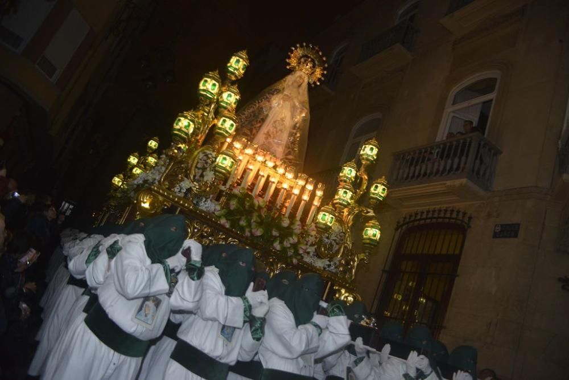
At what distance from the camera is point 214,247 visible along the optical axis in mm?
4285

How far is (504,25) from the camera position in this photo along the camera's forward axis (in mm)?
10953

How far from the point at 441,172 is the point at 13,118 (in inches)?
373

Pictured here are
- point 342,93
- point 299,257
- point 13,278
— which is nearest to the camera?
point 13,278

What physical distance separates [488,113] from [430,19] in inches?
176

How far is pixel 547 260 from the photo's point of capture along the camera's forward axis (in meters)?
7.46

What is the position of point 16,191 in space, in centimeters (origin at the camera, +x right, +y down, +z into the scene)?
(-466, 2, 745)

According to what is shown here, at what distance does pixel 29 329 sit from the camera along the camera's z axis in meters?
6.73

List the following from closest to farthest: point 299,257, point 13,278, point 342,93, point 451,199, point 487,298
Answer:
point 13,278 < point 299,257 < point 487,298 < point 451,199 < point 342,93

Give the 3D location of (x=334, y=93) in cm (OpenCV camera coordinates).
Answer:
(211, -407, 1812)

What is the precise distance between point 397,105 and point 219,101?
8390 mm

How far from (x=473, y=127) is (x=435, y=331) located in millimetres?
4473

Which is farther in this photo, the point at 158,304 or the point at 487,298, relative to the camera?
the point at 487,298

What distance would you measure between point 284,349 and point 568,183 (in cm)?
564

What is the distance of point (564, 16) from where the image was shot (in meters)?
9.48

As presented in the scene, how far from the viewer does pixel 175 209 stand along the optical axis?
5652 mm

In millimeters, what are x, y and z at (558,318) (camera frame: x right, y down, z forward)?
(4521, 2113, 7059)

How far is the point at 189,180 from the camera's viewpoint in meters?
5.95

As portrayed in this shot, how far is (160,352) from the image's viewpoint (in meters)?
4.46

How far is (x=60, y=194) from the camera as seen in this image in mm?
18625

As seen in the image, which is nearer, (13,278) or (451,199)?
(13,278)

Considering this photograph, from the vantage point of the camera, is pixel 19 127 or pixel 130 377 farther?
pixel 19 127

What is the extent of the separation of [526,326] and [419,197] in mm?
3703
